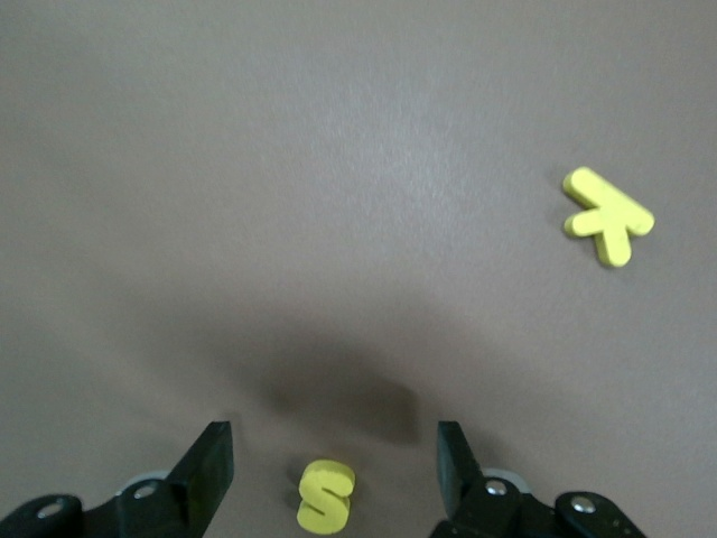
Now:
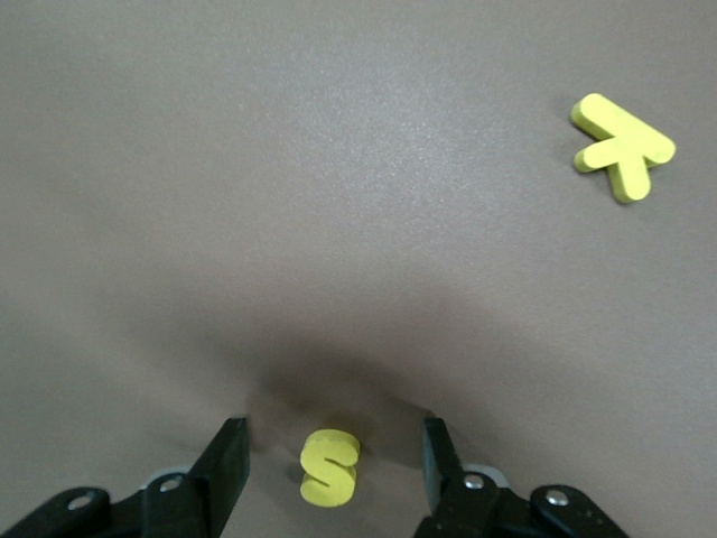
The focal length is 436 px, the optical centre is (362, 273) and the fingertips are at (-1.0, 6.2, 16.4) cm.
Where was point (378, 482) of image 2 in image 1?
[369, 513]
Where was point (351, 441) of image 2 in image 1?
[347, 473]
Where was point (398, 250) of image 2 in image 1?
[398, 281]
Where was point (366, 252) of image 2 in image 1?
[367, 276]
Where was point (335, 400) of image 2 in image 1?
[334, 428]
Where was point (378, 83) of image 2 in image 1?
[390, 145]
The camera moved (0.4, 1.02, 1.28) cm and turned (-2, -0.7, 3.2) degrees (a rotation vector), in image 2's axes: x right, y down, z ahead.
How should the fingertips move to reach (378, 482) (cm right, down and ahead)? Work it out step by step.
Match in image 1: (369, 513)
Lens distortion: small
Without the rotation = (369, 513) rotated by (2, 0.7, -3.2) degrees = (387, 493)
Parallax in y = 493 − 482 = 11 px
Pixels from centre = 493 − 273 = 220 px
Depth = (focal length × move down − pixels from centre × move ahead) ÷ parallax = (436 × 1.02 − 220 × 1.28) ÷ 11 = (444.72 − 281.6) ÷ 11 = 163.12 ÷ 11 = 14.8 cm
Right of the camera = (x − centre x) × depth ÷ focal length = (378 − 362) × 14.8 ÷ 436 = 0.5 cm
Down from the camera = (y − centre y) × depth ÷ focal length = (482 − 273) × 14.8 ÷ 436 = 7.1 cm
Offset = (right, down, depth) − fingertips = (0.5, 7.1, 14.8) − (-1.0, 6.2, 16.4) = (1.5, 0.9, -1.6) cm
If I closed now, would that point be between the fingertips? yes
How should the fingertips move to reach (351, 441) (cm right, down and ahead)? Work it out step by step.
Match in image 1: (347, 473)
Lens distortion: small
Without the rotation = (347, 473) rotated by (2, 0.7, -3.2) degrees = (363, 455)
Parallax in y = 455 − 441 = 14 px
Pixels from centre = 455 − 273 = 182 px
Depth = (focal length × move down − pixels from centre × move ahead) ÷ parallax = (436 × 1.02 − 182 × 1.28) ÷ 14 = (444.72 − 232.96) ÷ 14 = 211.76 ÷ 14 = 15.1 cm
Right of the camera = (x − centre x) × depth ÷ focal length = (351 − 362) × 15.1 ÷ 436 = -0.4 cm
Down from the camera = (y − centre y) × depth ÷ focal length = (441 − 273) × 15.1 ÷ 436 = 5.8 cm
Offset = (right, down, depth) − fingertips = (-0.4, 5.8, 15.1) − (-1.0, 6.2, 16.4) = (0.6, -0.4, -1.3) cm
If I closed now, would that point be between the fingertips? yes
